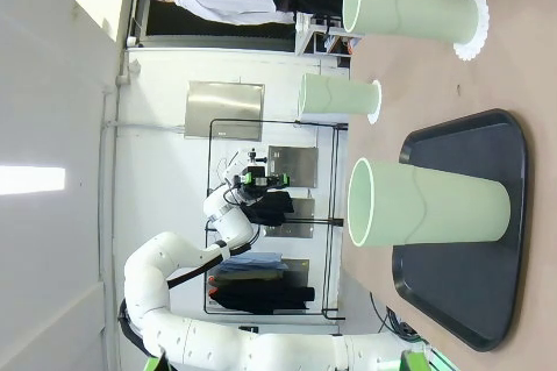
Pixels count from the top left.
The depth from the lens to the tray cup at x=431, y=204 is 37.6 cm.
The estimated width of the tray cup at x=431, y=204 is 7.3 cm.
